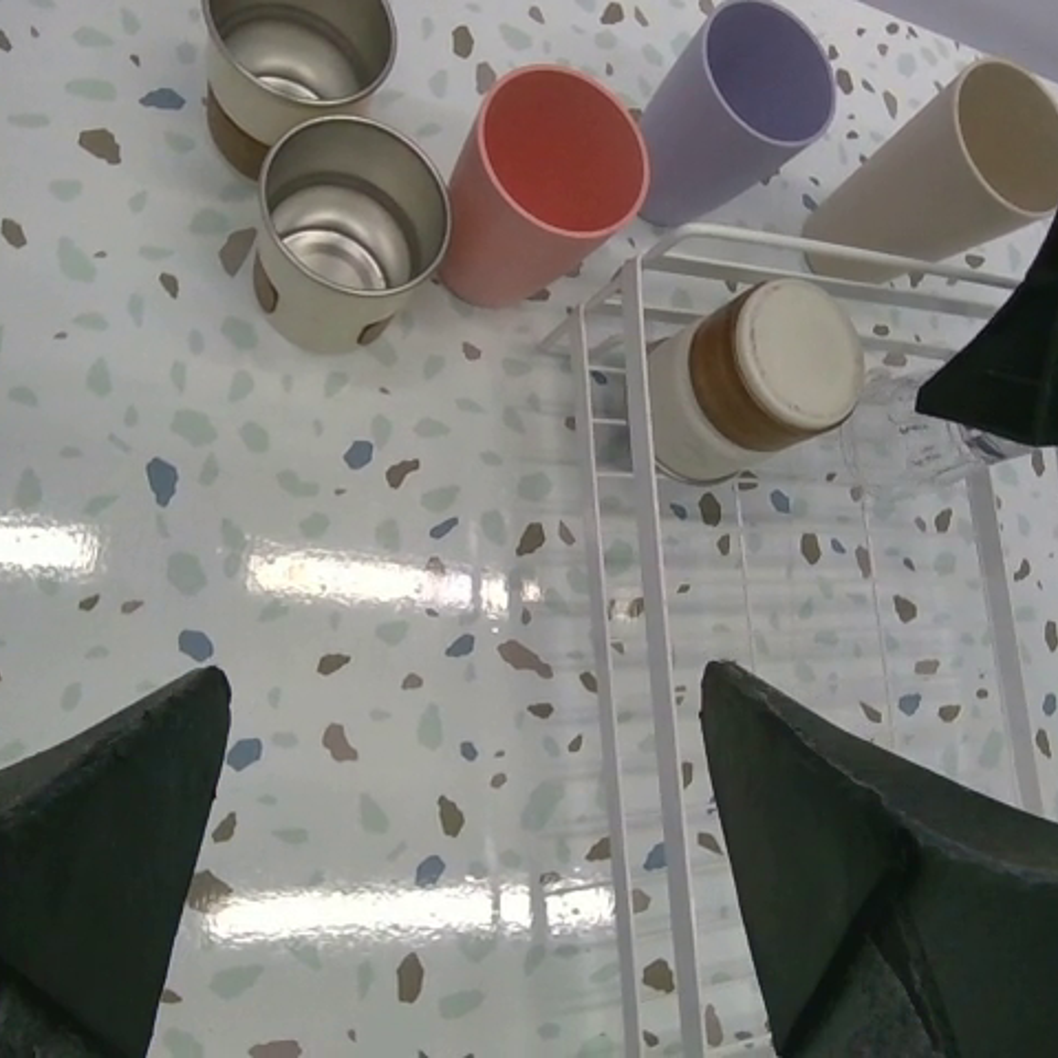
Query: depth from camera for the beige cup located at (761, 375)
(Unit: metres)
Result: About 0.342 m
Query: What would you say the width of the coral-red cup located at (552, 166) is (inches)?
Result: About 2.9 in
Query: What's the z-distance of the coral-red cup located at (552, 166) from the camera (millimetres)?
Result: About 404 mm
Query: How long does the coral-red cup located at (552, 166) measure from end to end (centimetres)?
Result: About 10.8 cm
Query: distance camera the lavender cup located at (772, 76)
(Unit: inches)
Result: About 17.2 in
